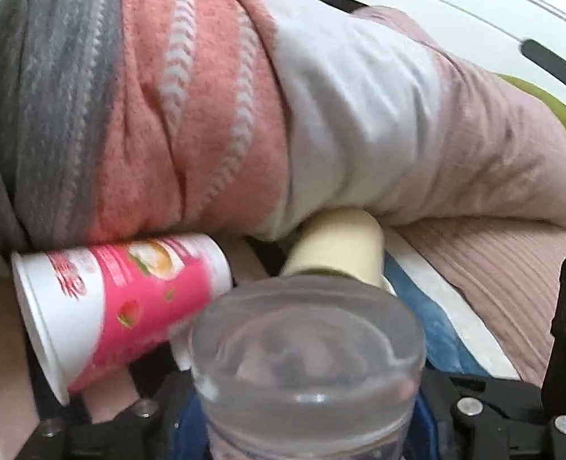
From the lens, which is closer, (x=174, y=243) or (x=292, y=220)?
(x=174, y=243)

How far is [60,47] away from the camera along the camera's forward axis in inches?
4.44

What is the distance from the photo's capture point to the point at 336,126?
0.707 feet

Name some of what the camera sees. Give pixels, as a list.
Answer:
- clear glass cup [306, 410]

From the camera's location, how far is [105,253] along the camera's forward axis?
0.166 meters

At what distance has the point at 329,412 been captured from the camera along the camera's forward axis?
64 mm

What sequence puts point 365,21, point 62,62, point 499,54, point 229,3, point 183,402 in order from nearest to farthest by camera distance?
point 183,402 < point 62,62 < point 229,3 < point 365,21 < point 499,54

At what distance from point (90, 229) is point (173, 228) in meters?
0.063

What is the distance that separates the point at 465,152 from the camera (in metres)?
0.293

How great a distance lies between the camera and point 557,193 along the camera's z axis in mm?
338

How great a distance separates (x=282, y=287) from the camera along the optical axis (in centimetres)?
9.7

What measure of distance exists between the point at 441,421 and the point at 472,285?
0.350 meters

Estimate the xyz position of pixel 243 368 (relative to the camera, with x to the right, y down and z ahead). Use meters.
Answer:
(-0.009, 0.031, 0.073)

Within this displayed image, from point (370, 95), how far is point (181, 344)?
0.687 feet

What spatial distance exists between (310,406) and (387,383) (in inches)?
0.72

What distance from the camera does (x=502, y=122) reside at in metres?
0.286

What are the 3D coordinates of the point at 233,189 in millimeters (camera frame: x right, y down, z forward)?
(-31, -25, 211)

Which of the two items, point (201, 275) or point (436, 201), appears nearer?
point (201, 275)
